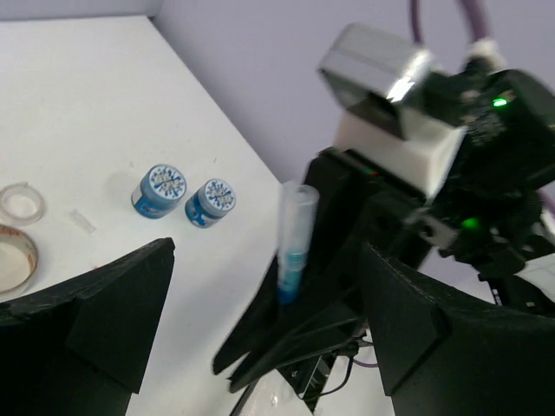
Operator: State whether the blue pen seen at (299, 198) appears left or right of the gripper. Reply in plain English.
Robot: Right for the blue pen.
